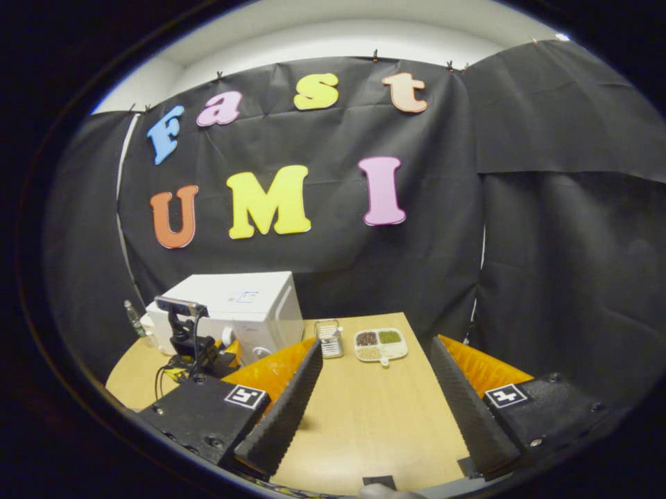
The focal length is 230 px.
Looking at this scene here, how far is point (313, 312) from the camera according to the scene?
950 mm

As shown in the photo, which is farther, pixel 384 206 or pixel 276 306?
pixel 384 206

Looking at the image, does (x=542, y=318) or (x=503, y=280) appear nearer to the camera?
(x=542, y=318)

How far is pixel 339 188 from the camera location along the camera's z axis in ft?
2.85

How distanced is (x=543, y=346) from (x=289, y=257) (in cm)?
111.8

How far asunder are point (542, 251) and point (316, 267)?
0.88 m

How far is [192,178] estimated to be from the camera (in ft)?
2.67

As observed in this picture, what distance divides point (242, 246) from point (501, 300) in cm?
116.7

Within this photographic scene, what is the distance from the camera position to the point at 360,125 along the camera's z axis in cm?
81.2

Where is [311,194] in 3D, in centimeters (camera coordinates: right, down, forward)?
(-9.1, -25.2, 87.9)

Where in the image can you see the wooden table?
(366, 430)

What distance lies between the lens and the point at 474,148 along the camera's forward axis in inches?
30.59

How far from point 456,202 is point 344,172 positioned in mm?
507

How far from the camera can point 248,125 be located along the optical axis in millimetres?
799

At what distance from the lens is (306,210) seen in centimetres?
88.7

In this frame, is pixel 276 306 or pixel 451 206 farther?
pixel 451 206

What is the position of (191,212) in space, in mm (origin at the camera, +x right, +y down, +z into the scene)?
(-653, -191, 857)

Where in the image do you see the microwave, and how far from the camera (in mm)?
[241, 308], 478 mm

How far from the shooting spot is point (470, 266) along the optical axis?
0.89 m
